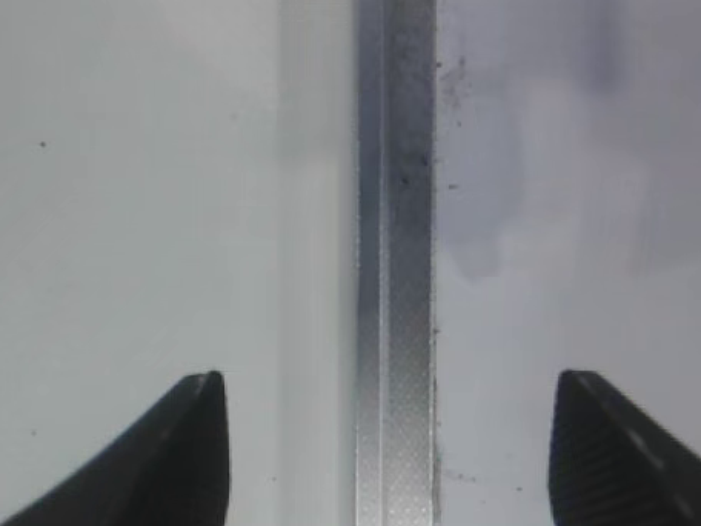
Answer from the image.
Question: Depth estimate for the point at x=575, y=512, please.
Answer: 10.8 centimetres

Question: Could you work out the distance between the point at x=134, y=3 and the point at x=243, y=53?
Answer: 2.6 centimetres

Question: How far is the point at x=678, y=13 away from the point at x=148, y=129?
Answer: 12.0 centimetres

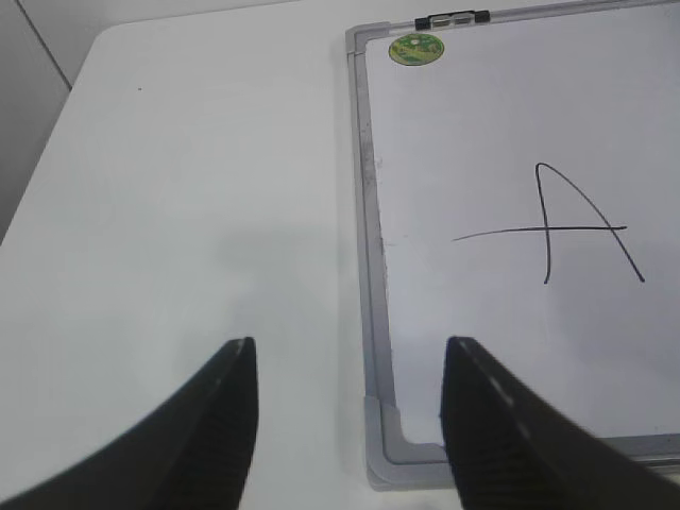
Question: Depth estimate for the point at x=320, y=92, please.
Answer: 50.7 centimetres

Question: Could you work out the distance between the point at x=320, y=92 and the point at x=34, y=324?
Answer: 31.2 centimetres

Question: How far is the point at x=663, y=261 away from the point at x=596, y=24?
Answer: 28.2 centimetres

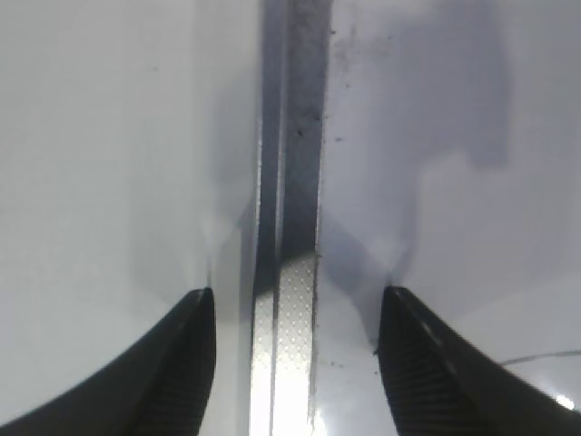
Question: Depth estimate for the point at x=365, y=148, please.
Answer: 12.1 centimetres

Question: Could you work out the distance between the point at x=162, y=365 and the point at x=365, y=148?
Answer: 7.4 centimetres

Question: How far is the point at x=148, y=43 away from the point at x=543, y=365?
Answer: 14.7 centimetres

